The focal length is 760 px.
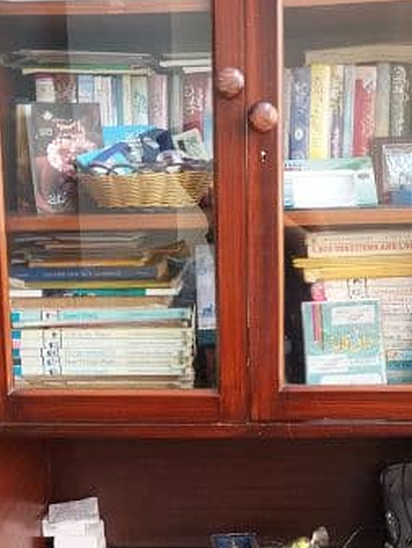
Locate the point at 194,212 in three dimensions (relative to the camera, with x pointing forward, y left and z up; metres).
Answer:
(1.12, 0.02, 0.09)

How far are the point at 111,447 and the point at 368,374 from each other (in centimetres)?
57

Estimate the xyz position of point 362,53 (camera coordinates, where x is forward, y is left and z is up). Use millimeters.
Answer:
(1145, -236, 333)

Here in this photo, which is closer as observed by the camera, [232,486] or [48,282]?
[48,282]

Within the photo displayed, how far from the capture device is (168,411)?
3.67ft

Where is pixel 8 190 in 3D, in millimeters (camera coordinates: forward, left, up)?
(1116, 288, 123)

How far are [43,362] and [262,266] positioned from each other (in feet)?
1.22

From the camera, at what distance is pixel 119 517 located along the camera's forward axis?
58.9 inches

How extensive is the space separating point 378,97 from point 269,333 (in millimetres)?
398

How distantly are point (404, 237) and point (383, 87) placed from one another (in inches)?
9.1

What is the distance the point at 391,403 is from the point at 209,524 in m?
0.56

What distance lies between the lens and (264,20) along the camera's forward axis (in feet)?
3.39

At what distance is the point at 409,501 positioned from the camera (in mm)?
1317

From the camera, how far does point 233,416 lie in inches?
43.7

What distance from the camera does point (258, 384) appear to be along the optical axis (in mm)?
1102

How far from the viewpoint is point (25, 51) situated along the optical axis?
113cm

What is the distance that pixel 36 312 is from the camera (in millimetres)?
1175

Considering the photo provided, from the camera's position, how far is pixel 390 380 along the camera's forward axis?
3.71ft

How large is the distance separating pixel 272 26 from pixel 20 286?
526 millimetres
